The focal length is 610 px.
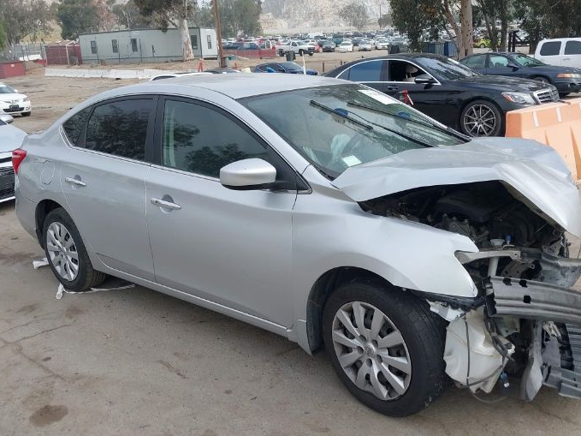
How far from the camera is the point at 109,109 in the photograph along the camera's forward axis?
186 inches

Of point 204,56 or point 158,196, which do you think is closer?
point 158,196

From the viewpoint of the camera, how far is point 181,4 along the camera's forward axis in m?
52.4

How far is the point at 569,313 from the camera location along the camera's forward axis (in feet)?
9.44

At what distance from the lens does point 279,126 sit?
12.1ft

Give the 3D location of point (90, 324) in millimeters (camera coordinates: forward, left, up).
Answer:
(4637, 1478, -783)

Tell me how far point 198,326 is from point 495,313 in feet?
7.63

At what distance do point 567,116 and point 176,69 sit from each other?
42.9 m

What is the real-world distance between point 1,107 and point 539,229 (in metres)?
21.4

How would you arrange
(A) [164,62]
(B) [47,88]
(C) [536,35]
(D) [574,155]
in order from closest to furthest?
(D) [574,155]
(C) [536,35]
(B) [47,88]
(A) [164,62]

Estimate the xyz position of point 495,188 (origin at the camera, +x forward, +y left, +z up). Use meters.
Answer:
(3.43, -1.16, 0.17)

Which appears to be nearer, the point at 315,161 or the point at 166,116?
the point at 315,161

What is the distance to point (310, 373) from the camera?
3761 millimetres

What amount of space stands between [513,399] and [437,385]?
0.61 meters

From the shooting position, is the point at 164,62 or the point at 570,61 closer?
the point at 570,61

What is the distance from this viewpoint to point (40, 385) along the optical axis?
385 cm

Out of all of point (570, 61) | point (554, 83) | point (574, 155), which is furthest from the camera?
point (570, 61)

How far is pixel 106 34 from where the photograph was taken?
2431 inches

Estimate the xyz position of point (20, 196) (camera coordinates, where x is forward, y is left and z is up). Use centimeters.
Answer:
(553, 238, 19)

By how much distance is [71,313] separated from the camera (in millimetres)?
4848

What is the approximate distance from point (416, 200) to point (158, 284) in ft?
6.30

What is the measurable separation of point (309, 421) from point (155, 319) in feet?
5.82

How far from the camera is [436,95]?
35.1 ft
